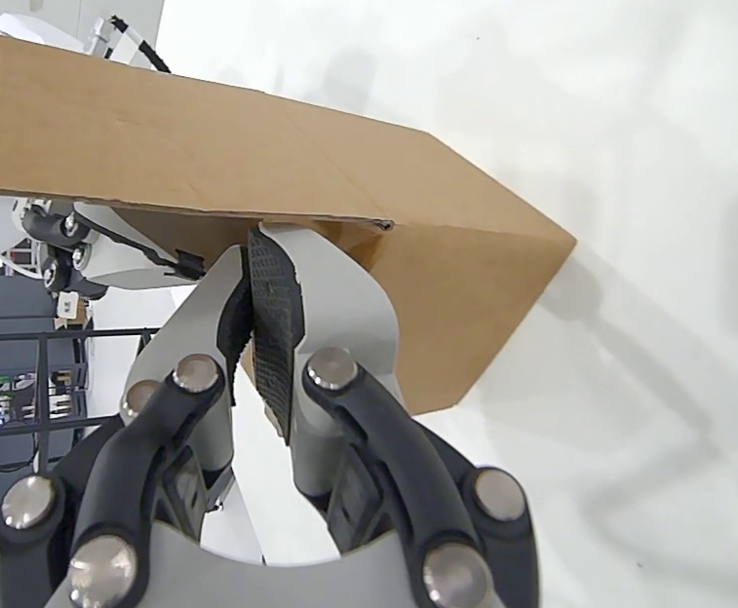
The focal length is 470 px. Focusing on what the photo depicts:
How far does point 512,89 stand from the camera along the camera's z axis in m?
0.170

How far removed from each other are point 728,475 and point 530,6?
0.154 meters

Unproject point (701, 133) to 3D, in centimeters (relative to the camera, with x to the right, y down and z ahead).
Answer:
(8.6, -4.4, 12.8)

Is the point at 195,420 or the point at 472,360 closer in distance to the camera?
the point at 195,420

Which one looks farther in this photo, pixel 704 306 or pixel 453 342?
pixel 453 342

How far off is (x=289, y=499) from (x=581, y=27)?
277 millimetres

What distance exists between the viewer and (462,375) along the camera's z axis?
0.179 m

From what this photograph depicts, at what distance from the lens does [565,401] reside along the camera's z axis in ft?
0.531

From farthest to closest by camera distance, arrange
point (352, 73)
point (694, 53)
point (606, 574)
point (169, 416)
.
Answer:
point (352, 73) → point (606, 574) → point (694, 53) → point (169, 416)

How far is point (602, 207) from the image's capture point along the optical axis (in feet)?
0.491

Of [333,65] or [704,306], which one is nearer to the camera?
[704,306]

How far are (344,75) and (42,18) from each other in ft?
2.171

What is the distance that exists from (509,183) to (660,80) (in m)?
0.054

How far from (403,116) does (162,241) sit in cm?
12.9

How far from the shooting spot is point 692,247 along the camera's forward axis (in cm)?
13.3

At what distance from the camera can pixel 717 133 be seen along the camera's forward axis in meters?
0.125

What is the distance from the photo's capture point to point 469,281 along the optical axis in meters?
0.145

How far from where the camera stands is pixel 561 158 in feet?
0.521

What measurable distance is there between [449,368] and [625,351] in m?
0.053

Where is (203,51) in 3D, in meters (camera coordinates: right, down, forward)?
(-0.160, -0.241, 0.409)

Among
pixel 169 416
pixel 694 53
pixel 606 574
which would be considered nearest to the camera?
pixel 169 416

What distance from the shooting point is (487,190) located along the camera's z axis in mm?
165

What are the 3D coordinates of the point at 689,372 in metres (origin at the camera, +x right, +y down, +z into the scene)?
(0.083, 0.018, 0.135)
